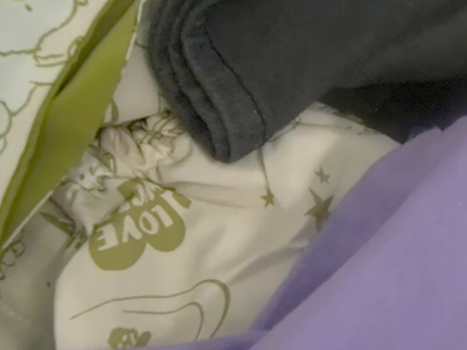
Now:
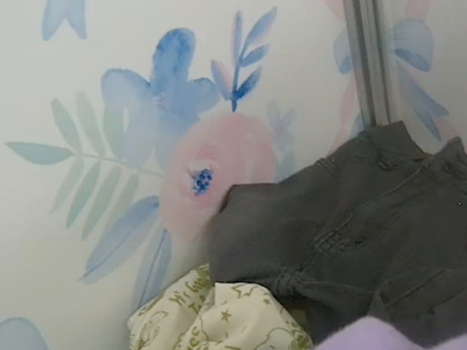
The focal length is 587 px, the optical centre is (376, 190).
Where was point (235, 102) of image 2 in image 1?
out of view
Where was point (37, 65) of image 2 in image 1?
out of view
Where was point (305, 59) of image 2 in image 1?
out of view
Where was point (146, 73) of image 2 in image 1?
out of view
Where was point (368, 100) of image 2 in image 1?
out of view
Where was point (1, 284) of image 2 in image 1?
out of view
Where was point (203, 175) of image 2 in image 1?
out of view
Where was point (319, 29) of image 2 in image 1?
out of view
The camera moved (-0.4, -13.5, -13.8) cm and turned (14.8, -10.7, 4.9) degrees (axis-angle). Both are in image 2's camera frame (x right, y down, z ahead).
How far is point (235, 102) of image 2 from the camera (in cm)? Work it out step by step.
In image 1: out of view, so can't triangulate
Depth: about 57.6 cm
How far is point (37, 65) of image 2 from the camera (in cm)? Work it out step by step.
In image 1: out of view, so can't triangulate
Depth: about 41.3 cm
